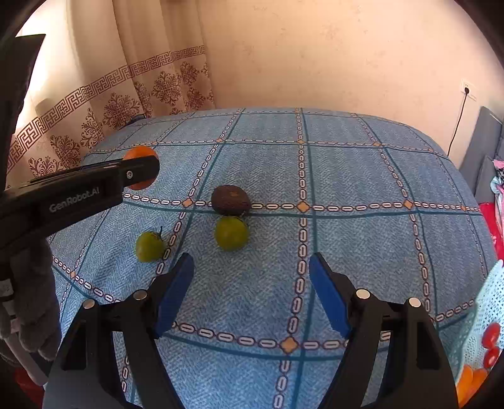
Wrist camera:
<question>farther from camera: the orange at x=139, y=151 or the dark fruit at x=230, y=200? Reply in plain English.</question>
<answer>The dark fruit is farther.</answer>
<question>In the real world, how wide is the green fruit at x=231, y=232 (cm)? Reply in plain English.</question>
<answer>I'd say 2.9 centimeters.</answer>
<question>In this picture, how far from the camera is the green fruit at x=231, y=232 (cm)? Reply in plain English.</question>
<answer>The camera is 16.0 centimeters from the green fruit at x=231, y=232.</answer>
